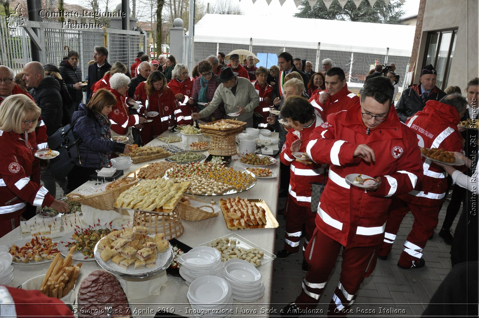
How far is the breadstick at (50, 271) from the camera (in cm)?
180.7
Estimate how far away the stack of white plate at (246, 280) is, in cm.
194.2
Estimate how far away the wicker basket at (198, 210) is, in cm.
276.0
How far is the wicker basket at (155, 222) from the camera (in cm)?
246.1
